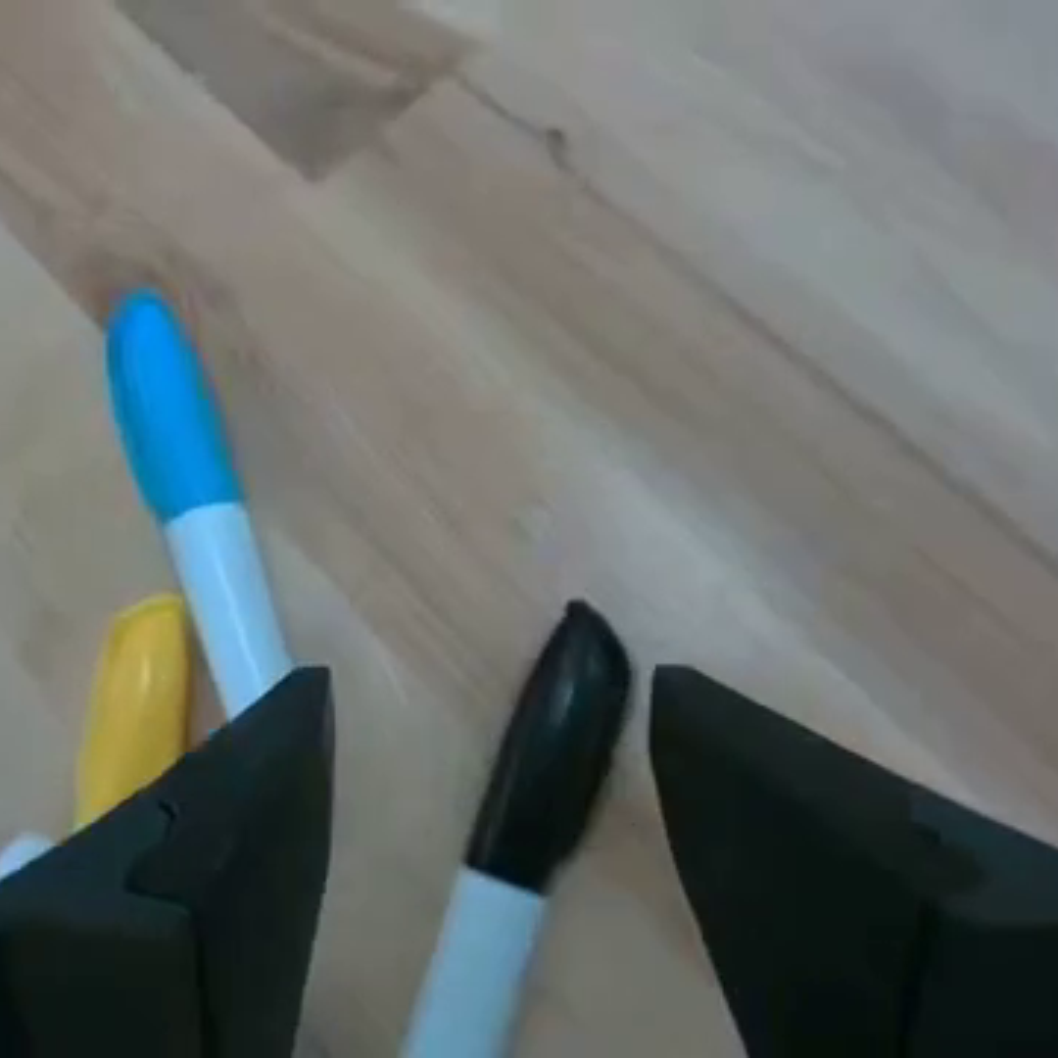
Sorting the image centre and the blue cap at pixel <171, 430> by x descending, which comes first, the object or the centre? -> the centre
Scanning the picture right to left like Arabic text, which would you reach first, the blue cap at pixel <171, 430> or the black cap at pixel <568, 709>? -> the black cap
